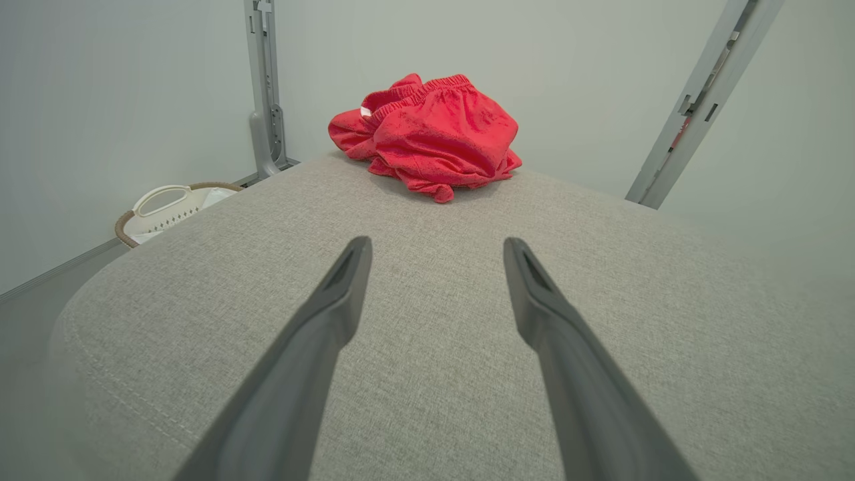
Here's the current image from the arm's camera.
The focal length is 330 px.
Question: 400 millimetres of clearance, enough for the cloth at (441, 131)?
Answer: yes

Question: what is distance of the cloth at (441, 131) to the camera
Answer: 12.9 inches

